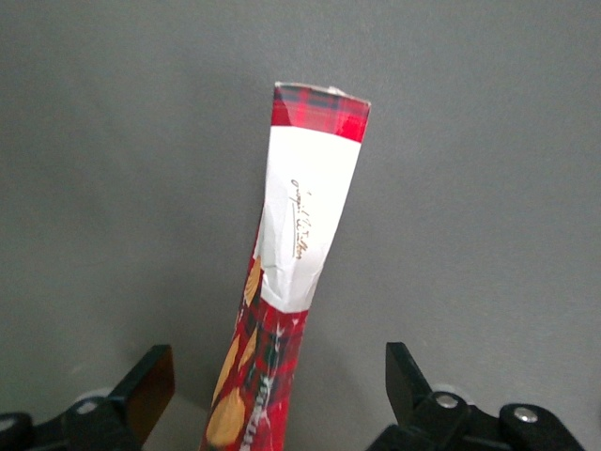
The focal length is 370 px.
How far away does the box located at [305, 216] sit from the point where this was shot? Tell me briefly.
Around 142 mm.

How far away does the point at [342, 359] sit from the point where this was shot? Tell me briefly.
Around 259 mm.

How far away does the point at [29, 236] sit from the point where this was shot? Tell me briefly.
Around 250 mm.

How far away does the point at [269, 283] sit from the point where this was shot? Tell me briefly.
Around 148 mm.

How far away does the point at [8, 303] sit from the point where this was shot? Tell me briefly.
Around 253 mm.

